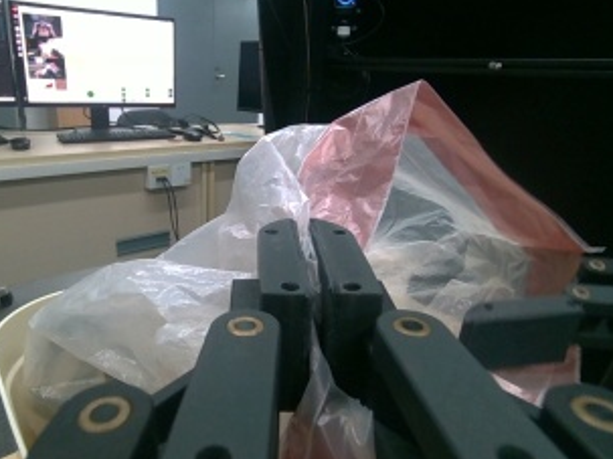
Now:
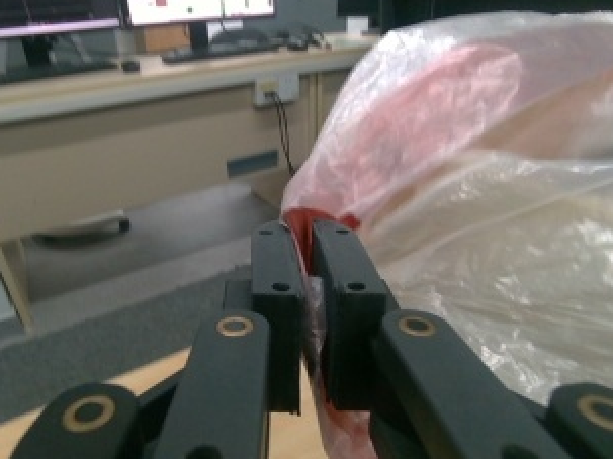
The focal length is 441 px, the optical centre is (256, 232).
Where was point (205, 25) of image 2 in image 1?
[106, 109]
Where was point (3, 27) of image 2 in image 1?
out of view
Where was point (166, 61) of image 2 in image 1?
[61, 141]
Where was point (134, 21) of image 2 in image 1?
[31, 100]
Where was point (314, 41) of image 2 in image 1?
[209, 132]
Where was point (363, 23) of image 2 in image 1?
[259, 118]
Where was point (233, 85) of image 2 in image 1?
[126, 169]
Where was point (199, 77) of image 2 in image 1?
[89, 160]
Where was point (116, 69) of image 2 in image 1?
[5, 146]
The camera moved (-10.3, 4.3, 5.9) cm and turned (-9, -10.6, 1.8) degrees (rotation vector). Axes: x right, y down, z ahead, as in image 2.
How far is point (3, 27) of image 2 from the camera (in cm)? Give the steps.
In image 1: out of view, so can't triangulate
Estimated depth ≈ 141.7 cm
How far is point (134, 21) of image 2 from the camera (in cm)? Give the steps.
In image 1: (31, 100)
Lens distortion: small
Corrected for the turn = (31, 100) rotated by (9, 10.6, -1.8) degrees = (111, 39)
Disparity in x = 111 − 134 = -23 px
Pixels from centre = 111 − 256 = -145 px
Depth = (focal length × move right − pixels from centre × move ahead) / disparity = (441 × (-10.3) − (-145) × 5.9) / (-23) = (-4542.3 − (-855.5)) / (-23) = -3686.8 / (-23) = 160.3 cm
